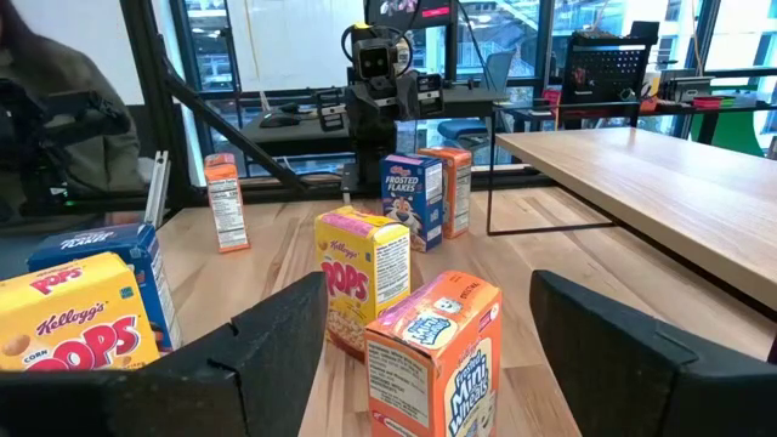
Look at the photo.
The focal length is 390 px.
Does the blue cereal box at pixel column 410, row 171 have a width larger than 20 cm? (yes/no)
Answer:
no
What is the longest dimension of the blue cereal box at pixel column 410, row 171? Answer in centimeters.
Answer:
12.9
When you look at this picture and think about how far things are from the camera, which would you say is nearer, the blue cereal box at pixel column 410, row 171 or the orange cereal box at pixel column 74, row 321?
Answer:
orange cereal box
